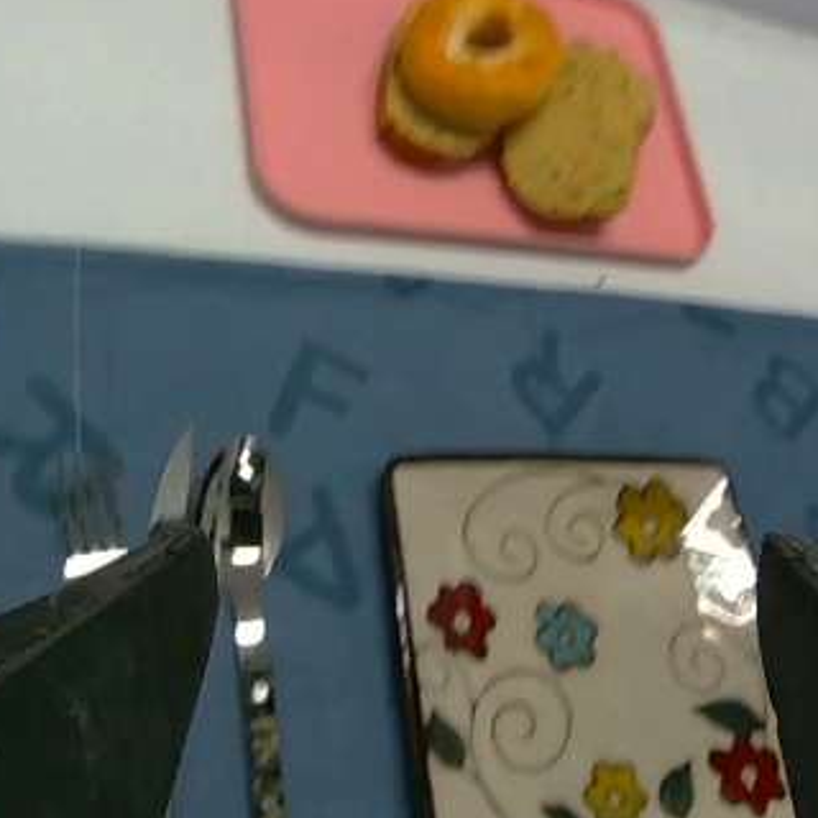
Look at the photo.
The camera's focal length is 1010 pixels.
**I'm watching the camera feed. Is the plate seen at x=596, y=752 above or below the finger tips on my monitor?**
The plate seen at x=596, y=752 appears below the finger tips in the image.

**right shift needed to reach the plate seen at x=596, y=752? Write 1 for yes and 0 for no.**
1

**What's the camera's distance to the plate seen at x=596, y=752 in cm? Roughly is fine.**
49 centimetres or so.

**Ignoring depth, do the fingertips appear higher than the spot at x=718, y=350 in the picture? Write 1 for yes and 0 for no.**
0.

